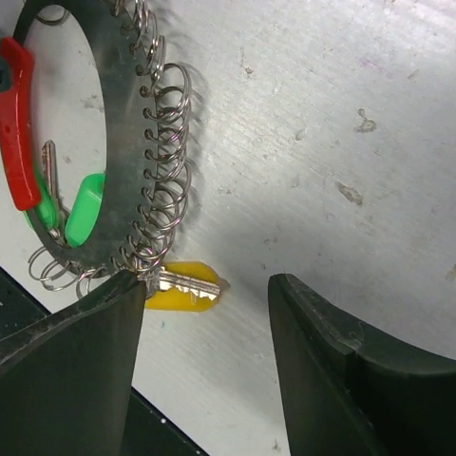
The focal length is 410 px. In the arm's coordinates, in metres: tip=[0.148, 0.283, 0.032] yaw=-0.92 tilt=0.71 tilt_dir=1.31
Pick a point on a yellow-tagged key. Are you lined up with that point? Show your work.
Yellow-tagged key: at (186, 289)
Going straight down, the gripper lands at: (234, 253)
Error right in the image ~ -0.021 m
Error up in the image ~ -0.019 m
Image right, in the arm's axes = (cos(yaw), sin(yaw)) = (cos(-0.92), sin(-0.92)) = (0.606, -0.796)
Image up, in the arm's axes = (-sin(yaw), cos(yaw)) = (0.796, 0.606)
Move = error right * image right + error up * image up = -0.021 * (0.606, -0.796) + (-0.019) * (0.796, 0.606) = (-0.028, 0.005) m
Target = tip + move = (0.148, 0.283) + (-0.028, 0.005) = (0.120, 0.288) m
Distance to move = sqrt((-0.028)**2 + 0.005**2) = 0.028 m
Lined up (within 0.02 m)? 0.028 >= 0.02, so no
